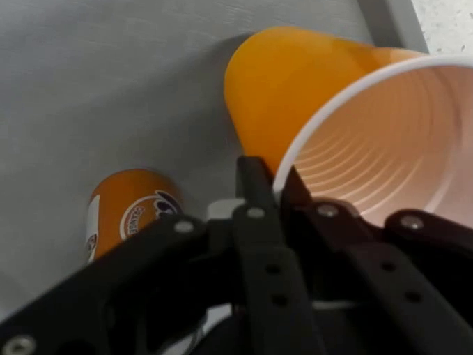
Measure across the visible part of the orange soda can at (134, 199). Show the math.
True span ≈ 5.5 cm
Edge pixels: (86, 226), (170, 180)
Apparent span = √((170 - 86)² + (226 - 180)²) = 96 px
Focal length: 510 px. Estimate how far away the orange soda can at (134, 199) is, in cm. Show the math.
Depth = focal length × true span / apparent span = 510 × 5.5 / 96 = 29.2 cm
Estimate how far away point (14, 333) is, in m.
0.087
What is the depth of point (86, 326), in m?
0.089
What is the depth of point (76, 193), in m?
0.306
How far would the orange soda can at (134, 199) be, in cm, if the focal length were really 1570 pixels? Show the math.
Depth = focal length × true span / apparent span = 1570 × 5.5 / 96 = 89.9 cm
